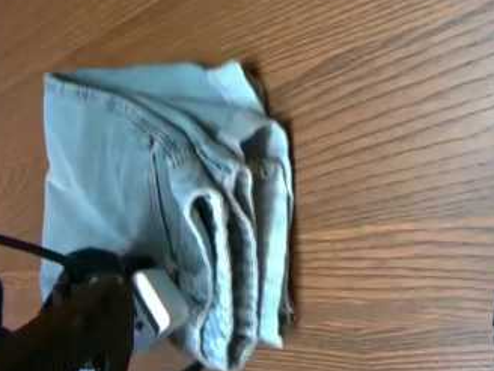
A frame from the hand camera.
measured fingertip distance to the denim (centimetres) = 31
